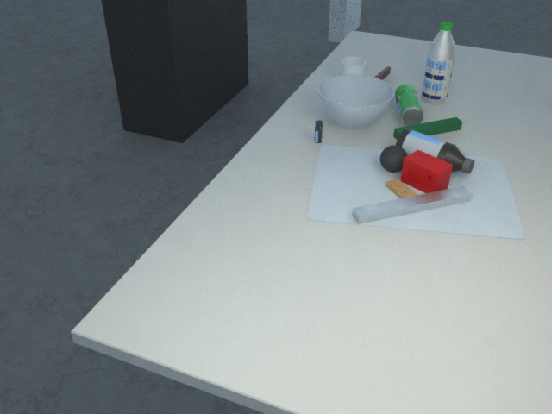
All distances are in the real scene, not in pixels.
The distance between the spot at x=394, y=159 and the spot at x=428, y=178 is 84 mm.
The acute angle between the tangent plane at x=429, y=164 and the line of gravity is 88°.
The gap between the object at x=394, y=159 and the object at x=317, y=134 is 157 mm.
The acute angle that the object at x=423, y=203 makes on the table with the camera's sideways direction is 18°.
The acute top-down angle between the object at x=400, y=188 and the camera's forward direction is 26°.
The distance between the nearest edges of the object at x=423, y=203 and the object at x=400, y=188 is 7 mm.
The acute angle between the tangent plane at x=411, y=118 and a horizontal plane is 90°.
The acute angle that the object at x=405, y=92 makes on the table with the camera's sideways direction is 87°.
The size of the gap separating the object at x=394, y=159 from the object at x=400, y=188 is 20 mm.
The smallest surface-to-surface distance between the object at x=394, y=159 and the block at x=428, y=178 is 9 mm.
